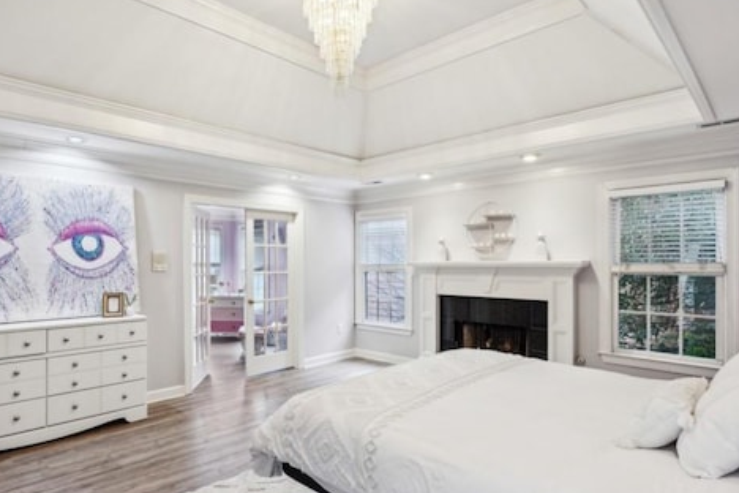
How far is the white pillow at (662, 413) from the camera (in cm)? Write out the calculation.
Edge pixels: (697, 377), (639, 449)
True span ≈ 34.1 cm
Apparent span = sqrt((697 - 639)^2 + (449 - 377)^2) = 92 px
Focal length ≈ 470 px
Depth = focal length * true span / apparent span = 470 * 34.1 / 92 = 174.2 cm
